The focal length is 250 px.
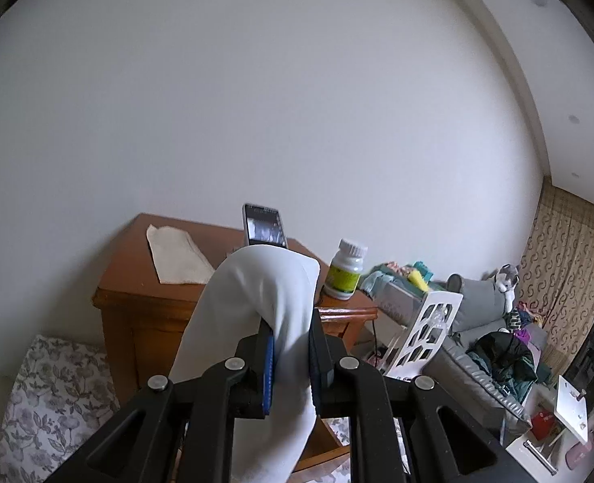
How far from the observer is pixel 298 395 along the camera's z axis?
0.096 meters

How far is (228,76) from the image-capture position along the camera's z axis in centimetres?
53.1

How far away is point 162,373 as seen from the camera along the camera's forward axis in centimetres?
32.6

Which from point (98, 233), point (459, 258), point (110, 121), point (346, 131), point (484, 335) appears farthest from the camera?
point (459, 258)

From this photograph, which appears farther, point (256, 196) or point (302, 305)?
point (256, 196)

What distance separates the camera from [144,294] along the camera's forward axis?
25.9 cm

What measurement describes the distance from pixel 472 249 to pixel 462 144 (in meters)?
0.723

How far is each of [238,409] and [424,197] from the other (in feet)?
3.641

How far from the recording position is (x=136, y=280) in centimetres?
27.8

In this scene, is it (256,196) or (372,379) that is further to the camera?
(256,196)

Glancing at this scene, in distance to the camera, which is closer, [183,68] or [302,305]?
[302,305]

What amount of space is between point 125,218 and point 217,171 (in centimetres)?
27.8

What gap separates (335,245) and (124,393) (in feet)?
2.454

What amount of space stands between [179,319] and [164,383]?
276 mm

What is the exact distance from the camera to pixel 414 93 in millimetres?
788

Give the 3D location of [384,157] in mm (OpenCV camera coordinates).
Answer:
(314, -302, 819)

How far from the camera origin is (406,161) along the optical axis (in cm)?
87.3

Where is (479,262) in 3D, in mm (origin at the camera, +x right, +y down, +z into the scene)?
(1383, 144, 1501)

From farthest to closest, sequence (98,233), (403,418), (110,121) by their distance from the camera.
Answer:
(98,233)
(110,121)
(403,418)

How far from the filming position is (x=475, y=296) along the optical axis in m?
1.242

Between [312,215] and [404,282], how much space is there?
1.404 ft

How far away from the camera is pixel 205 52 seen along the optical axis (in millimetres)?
478

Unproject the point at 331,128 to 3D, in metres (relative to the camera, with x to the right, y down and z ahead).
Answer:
(0.108, -0.349, 0.704)
